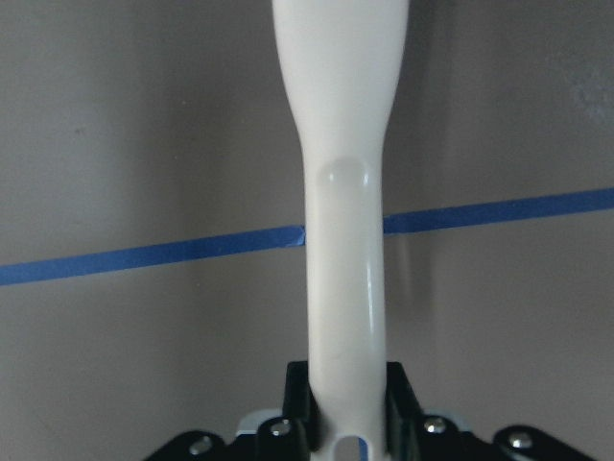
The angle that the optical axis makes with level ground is 70 degrees.
